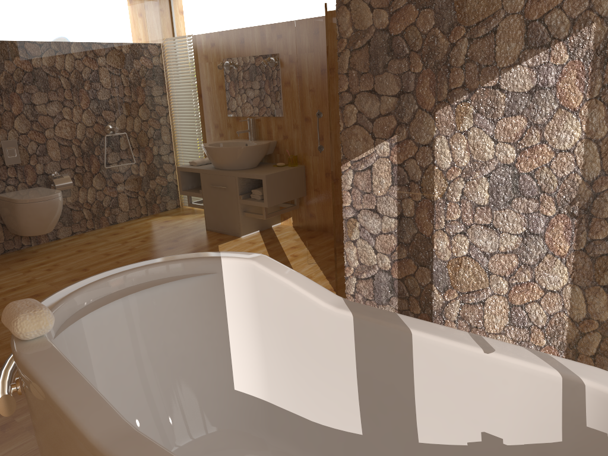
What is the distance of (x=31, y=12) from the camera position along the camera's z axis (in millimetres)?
4343

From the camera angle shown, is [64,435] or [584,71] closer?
[64,435]

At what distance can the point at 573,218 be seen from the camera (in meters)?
2.10

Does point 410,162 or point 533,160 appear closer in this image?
point 533,160

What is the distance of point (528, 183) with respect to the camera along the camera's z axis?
218cm

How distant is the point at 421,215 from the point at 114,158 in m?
3.56

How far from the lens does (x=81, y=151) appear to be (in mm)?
4828

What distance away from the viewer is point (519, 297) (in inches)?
91.3

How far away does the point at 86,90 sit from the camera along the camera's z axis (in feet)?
15.7

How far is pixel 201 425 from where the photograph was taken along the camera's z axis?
1.88 m

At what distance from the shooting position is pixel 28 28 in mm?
4339

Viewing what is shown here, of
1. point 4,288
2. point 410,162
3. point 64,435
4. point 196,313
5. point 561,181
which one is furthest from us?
point 4,288

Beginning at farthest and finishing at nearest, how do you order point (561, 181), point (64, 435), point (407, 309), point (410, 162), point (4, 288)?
point (4, 288) > point (407, 309) > point (410, 162) > point (561, 181) > point (64, 435)

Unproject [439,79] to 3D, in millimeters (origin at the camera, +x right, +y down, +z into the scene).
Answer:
(593, -653, 2312)

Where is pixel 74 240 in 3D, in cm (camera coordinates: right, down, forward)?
(-207, 11, 474)

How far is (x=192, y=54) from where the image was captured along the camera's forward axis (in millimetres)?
5150

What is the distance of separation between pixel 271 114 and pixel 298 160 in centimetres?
48

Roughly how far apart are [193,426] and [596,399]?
1295mm

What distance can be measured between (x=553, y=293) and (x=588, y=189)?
0.46 metres

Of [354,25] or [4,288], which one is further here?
[4,288]

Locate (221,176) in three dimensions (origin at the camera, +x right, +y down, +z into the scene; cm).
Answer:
(-71, -45, 453)

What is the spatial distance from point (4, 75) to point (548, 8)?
4057mm

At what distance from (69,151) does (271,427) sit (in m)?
3.77
